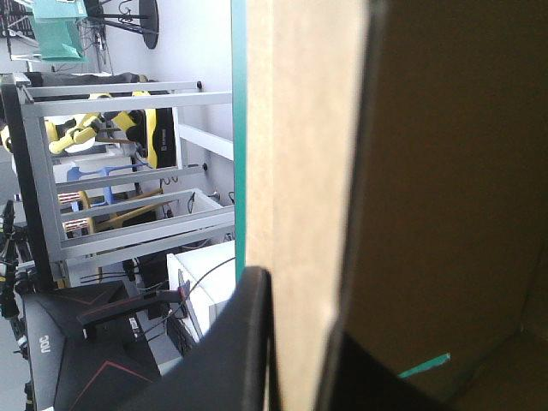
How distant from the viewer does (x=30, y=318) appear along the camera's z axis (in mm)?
1352

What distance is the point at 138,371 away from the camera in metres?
1.17

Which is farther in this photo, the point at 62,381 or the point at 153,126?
the point at 153,126

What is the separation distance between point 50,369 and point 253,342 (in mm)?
1322

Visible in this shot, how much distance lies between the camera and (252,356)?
7.3 cm

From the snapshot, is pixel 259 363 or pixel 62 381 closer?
pixel 259 363

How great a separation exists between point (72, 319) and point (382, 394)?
1494mm

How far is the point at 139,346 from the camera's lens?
1.27m

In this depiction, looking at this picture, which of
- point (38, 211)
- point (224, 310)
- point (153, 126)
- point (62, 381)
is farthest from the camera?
point (153, 126)

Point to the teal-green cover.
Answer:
(238, 128)

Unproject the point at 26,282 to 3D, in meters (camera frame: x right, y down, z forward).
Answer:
(-0.872, 0.350, 1.528)

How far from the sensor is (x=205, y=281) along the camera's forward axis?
1.49 m

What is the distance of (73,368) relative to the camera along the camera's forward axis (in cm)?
116.6

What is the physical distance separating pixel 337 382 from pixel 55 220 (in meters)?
1.72

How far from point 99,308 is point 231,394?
55.87 inches

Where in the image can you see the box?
(300,171)

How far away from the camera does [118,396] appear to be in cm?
108.8

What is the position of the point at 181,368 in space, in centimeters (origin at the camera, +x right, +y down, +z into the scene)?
(-1.5, 3.0, 7.0)

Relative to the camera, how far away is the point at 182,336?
1629 millimetres
